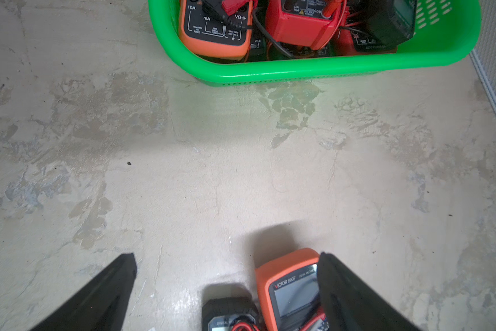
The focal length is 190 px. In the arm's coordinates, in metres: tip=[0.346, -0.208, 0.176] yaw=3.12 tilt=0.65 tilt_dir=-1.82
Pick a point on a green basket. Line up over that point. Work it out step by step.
Green basket: pixel (444, 39)
Where the gripper would land: (209, 217)
Gap right in the picture ≈ 0.286 m
Gap up in the picture ≈ 0.204 m
Picture right, in the arm's axes = (cos(yaw), sin(yaw)) = (cos(3.12), sin(3.12)) = (-1.000, 0.022)
Picture up, in the arm's axes = (-sin(yaw), cos(yaw)) = (-0.022, -1.000)
Move = gap right × picture right + gap up × picture up = 0.286 × (-1.000, 0.022) + 0.204 × (-0.022, -1.000) = (-0.290, -0.198) m
Target = tip + move = (0.346, -0.208) + (-0.290, -0.198) = (0.056, -0.406) m
Length of the move = √((-0.290)² + (-0.198)²) = 0.351 m
Lined up to begin with (within 0.02 m)? 0.351 ≥ 0.02, so no
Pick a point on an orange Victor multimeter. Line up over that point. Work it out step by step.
Orange Victor multimeter: pixel (214, 38)
Where the gripper would land: (209, 217)
Gap right in the picture ≈ -0.004 m
Gap up in the picture ≈ 0.167 m
Picture right, in the arm's axes = (cos(yaw), sin(yaw)) = (cos(3.12), sin(3.12)) = (-1.000, 0.022)
Picture up, in the arm's axes = (-sin(yaw), cos(yaw)) = (-0.022, -1.000)
Move = gap right × picture right + gap up × picture up = -0.004 × (-1.000, 0.022) + 0.167 × (-0.022, -1.000) = (0.000, -0.167) m
Target = tip + move = (0.346, -0.208) + (0.000, -0.167) = (0.346, -0.375) m
Length of the move = √(0.000² + (-0.167)²) = 0.167 m
Lined up to begin with (within 0.02 m)? 0.167 ≥ 0.02, so no
